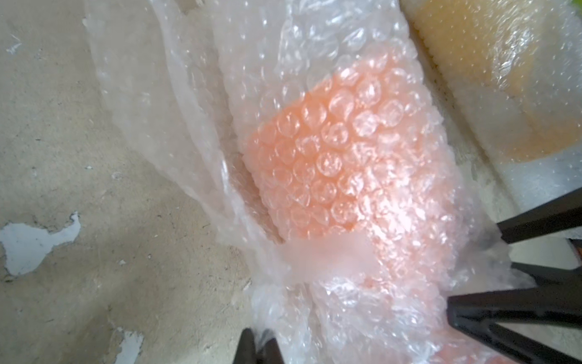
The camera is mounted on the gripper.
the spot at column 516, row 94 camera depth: 26.9 cm
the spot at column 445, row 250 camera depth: 13.2 cm
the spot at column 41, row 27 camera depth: 12.8 cm
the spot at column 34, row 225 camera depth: 10.8 cm
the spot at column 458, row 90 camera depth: 29.6 cm
